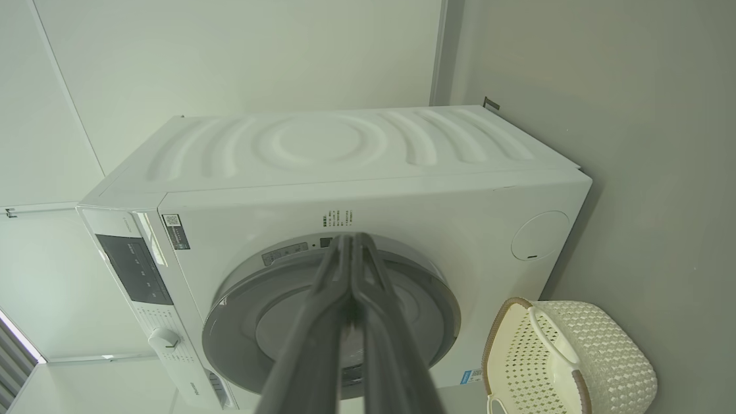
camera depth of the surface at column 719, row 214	34.4 centimetres
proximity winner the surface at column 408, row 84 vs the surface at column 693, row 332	the surface at column 693, row 332
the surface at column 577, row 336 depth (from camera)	44.5 centimetres
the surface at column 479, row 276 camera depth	53.5 centimetres
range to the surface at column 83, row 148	89.5 centimetres
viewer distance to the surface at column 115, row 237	45.9 centimetres
